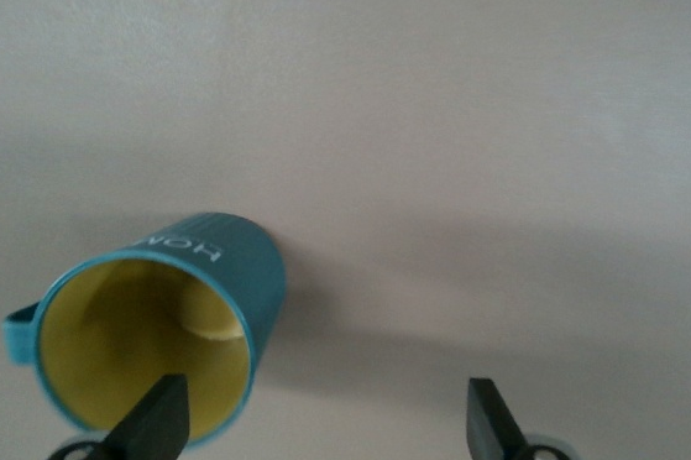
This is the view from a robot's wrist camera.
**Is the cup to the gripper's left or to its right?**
left

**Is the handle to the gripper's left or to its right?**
left

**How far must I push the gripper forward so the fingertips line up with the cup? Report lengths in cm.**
10.6

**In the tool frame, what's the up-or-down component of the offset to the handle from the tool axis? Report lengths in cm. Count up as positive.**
+0.5

